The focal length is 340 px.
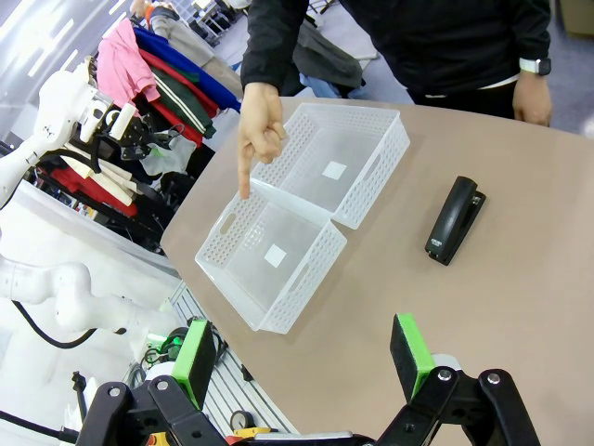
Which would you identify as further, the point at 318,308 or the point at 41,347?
the point at 41,347

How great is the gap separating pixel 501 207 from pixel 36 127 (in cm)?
91.8

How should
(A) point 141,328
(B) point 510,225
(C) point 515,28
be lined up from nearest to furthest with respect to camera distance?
(B) point 510,225 → (C) point 515,28 → (A) point 141,328

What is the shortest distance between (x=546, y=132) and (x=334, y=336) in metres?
0.46

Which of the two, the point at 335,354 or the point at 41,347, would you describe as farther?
the point at 41,347

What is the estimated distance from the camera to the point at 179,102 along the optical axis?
1.77 m

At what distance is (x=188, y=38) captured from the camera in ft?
8.35

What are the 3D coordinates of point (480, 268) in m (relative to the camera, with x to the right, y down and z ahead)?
(0.242, 0.052, 0.400)

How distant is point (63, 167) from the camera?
1.72 m

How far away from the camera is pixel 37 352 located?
4.974 ft

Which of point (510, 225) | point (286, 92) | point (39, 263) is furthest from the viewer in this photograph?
point (286, 92)

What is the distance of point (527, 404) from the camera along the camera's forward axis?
28.1cm

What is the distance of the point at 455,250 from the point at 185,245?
73.8cm

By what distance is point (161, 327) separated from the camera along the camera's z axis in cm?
97.6

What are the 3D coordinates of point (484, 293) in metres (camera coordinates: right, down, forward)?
(0.239, 0.082, 0.382)

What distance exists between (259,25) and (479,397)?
24.49 inches

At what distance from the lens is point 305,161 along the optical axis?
2.437ft

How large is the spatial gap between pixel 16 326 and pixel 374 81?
2.92 metres

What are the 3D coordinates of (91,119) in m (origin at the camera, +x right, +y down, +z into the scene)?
(-0.441, -0.235, 0.603)

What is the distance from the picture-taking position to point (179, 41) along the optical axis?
2.52 meters

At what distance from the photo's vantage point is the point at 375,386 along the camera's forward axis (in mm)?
416

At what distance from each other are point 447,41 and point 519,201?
0.33m

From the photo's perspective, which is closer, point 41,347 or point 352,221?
point 352,221
